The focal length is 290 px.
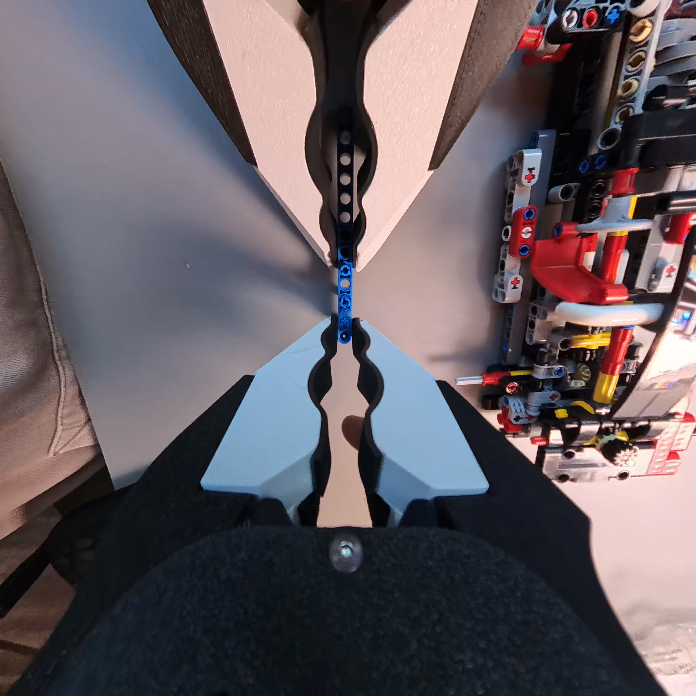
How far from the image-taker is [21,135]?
0.455 feet

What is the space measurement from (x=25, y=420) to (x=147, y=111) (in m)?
0.175

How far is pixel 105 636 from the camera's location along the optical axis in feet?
0.134

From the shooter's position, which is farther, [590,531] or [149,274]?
[590,531]

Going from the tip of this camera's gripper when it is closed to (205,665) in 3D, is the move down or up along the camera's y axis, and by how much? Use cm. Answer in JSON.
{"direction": "down", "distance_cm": 5.6}

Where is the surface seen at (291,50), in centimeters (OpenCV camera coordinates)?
(-1.5, -7.7, 7.6)

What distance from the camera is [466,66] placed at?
0.251ft

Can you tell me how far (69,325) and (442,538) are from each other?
22.3cm

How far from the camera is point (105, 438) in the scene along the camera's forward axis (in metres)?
0.202

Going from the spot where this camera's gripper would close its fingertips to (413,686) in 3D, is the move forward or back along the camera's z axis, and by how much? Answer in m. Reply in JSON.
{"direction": "back", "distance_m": 0.116}

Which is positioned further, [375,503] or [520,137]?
[375,503]

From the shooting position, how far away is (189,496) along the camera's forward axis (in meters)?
0.062

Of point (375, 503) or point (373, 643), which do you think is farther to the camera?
point (375, 503)

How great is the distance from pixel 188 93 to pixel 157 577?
182mm

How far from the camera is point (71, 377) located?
0.605 ft

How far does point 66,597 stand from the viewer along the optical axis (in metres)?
1.399

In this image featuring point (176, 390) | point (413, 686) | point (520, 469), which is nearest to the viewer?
point (413, 686)

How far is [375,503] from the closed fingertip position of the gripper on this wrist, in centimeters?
15.2

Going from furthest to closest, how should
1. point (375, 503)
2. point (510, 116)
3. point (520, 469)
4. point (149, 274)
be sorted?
point (375, 503), point (149, 274), point (510, 116), point (520, 469)

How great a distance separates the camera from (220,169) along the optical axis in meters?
0.146

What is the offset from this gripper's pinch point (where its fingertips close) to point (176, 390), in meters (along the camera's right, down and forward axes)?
(-0.112, 0.042, 0.038)

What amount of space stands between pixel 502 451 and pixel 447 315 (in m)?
0.115

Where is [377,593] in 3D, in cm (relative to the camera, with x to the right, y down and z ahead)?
(0.5, 3.8, 4.5)

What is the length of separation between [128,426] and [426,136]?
0.237 metres

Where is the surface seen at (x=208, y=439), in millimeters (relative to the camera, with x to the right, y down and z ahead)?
(-35, 23, 74)

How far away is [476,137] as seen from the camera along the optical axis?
0.469ft

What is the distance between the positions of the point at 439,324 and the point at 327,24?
0.151 meters
